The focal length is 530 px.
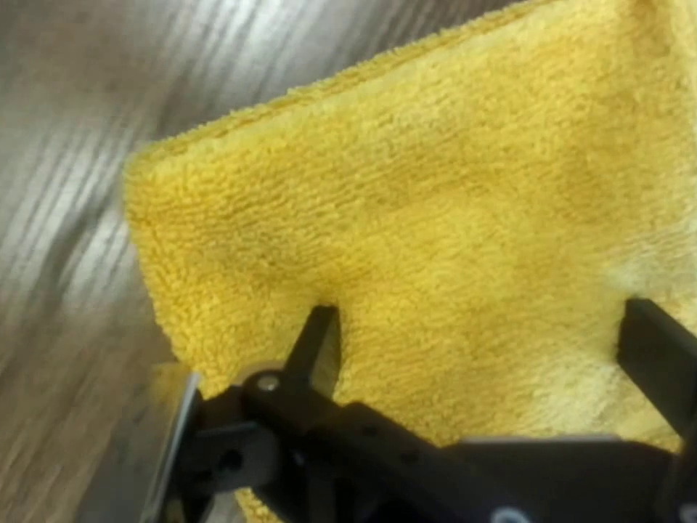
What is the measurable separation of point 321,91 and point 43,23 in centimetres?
7.6

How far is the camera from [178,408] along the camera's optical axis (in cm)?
10.3

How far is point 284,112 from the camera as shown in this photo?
0.477 feet

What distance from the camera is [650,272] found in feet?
0.49

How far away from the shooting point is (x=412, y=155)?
5.75 inches

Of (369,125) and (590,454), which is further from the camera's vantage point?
(369,125)

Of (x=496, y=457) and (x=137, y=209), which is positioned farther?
(x=137, y=209)

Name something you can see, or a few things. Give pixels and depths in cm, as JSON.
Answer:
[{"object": "yellow towel", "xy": [432, 240], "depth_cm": 15.2}]

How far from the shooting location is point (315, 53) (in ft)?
0.51

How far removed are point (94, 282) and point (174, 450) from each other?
0.277 feet

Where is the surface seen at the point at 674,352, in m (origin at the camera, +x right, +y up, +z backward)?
(0.079, -0.022, -0.123)

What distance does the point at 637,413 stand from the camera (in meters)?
0.16

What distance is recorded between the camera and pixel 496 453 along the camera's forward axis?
0.284 feet

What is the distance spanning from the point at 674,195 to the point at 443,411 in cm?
9.1

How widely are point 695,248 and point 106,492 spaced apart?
156mm

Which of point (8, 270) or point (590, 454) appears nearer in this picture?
point (590, 454)

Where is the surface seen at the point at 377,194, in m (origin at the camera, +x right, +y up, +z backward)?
(0.008, 0.019, -0.148)

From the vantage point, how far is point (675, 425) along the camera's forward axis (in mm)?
121
